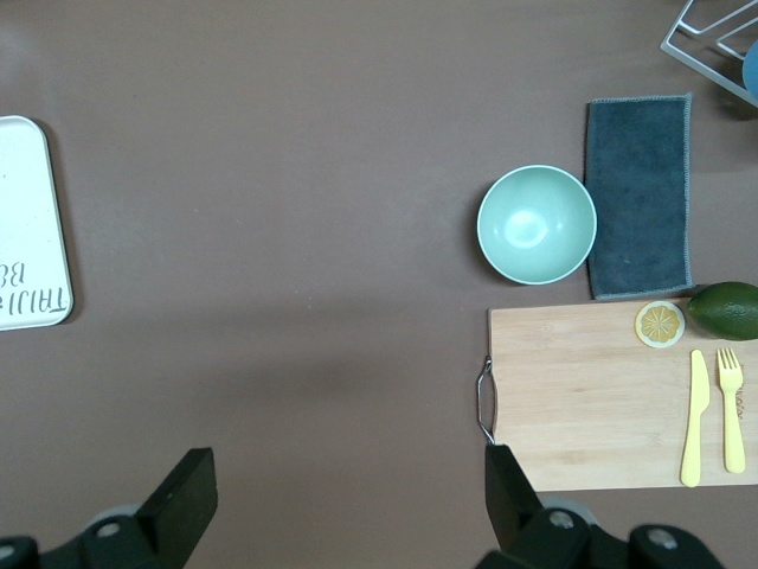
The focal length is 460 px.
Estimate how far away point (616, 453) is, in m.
0.573
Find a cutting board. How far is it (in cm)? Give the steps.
Pixel: (593, 403)
Endpoints: (622, 303), (628, 487)
Span in pixels = √((628 - 622)² + (487 - 303)²) = 184 px
Physical span ≈ 23.6 cm
Distance = focal length · physical span / span in pixels = 460 · 23.6 / 184 = 59.0 cm
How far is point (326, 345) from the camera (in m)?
0.587
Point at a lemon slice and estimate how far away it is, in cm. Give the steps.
Pixel: (659, 323)
Endpoints: (635, 324), (685, 324)
Span in pixels = 685 - 635 = 50 px
Physical span ≈ 6.0 cm
Distance = focal length · physical span / span in pixels = 460 · 6.0 / 50 = 55.2 cm
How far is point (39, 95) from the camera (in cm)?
57.5
